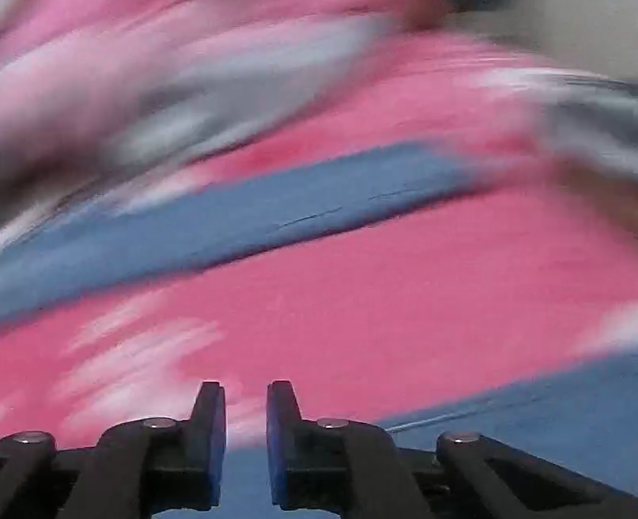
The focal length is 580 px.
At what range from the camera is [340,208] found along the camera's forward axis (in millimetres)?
457

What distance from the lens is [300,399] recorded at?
27.8 centimetres

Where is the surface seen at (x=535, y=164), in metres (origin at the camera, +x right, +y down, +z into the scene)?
(0.184, -0.079, 0.472)

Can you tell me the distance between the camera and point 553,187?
16.95 inches

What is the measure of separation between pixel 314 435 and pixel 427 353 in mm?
200

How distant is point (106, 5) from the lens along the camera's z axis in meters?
0.764

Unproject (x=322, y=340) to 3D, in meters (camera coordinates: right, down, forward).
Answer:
(0.002, 0.043, 0.317)

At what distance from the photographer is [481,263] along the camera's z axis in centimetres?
36.1

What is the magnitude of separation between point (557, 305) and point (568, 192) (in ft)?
0.455

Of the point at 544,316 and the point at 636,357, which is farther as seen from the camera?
the point at 544,316

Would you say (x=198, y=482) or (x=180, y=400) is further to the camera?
(x=180, y=400)

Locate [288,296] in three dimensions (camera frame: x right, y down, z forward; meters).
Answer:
(-0.018, 0.023, 0.363)

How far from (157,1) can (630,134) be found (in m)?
0.723

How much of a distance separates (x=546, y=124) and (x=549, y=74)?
0.351 meters

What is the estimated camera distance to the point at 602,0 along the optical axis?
149.2 centimetres

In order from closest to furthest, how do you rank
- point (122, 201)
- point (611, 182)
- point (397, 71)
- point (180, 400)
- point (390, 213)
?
point (180, 400) < point (611, 182) < point (390, 213) < point (122, 201) < point (397, 71)

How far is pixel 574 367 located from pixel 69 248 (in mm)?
402

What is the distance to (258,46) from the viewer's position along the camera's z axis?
0.680m

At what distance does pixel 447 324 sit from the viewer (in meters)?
0.311

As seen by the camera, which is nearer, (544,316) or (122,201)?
(544,316)

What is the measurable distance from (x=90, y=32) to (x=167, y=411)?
50.5 cm

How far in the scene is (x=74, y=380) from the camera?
12.38 inches

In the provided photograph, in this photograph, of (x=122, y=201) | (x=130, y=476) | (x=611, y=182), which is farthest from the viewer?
(x=122, y=201)
